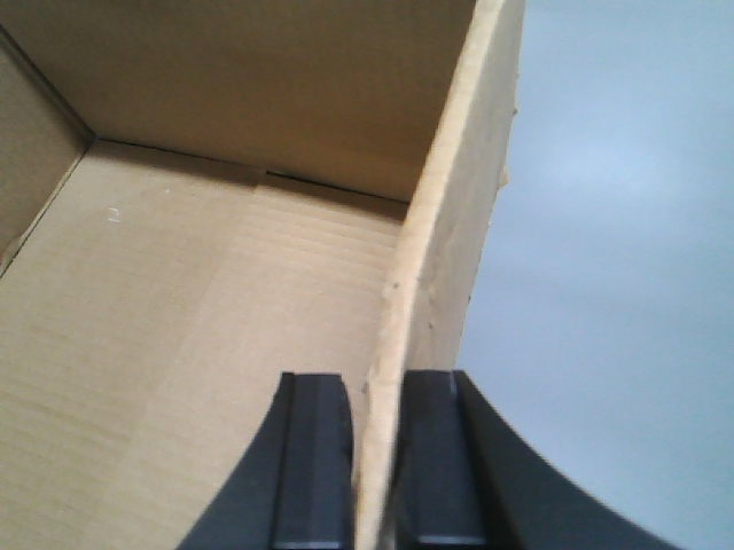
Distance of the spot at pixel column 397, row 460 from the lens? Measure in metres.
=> 0.09 m
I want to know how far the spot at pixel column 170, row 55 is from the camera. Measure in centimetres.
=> 30 cm
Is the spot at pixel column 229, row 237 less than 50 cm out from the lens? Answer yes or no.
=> Yes
